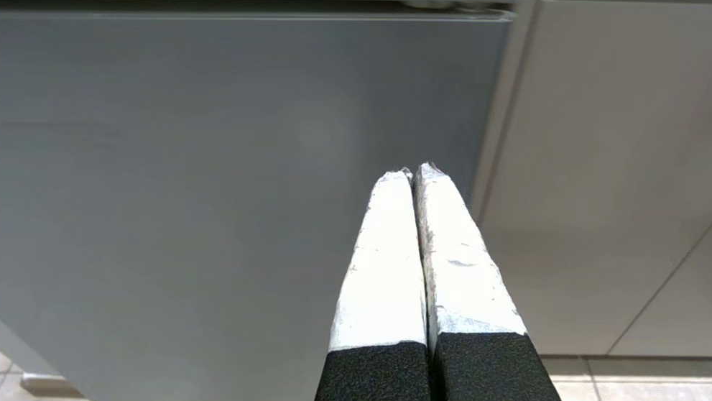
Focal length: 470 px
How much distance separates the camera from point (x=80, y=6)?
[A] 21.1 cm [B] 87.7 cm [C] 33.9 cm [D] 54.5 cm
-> C
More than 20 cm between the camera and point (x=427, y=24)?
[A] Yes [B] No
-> A
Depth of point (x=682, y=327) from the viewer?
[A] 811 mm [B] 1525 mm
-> A
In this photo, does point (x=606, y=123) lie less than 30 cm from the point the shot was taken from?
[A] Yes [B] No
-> B
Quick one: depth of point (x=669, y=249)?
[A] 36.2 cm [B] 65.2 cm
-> B
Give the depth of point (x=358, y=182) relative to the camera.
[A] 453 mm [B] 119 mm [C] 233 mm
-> A
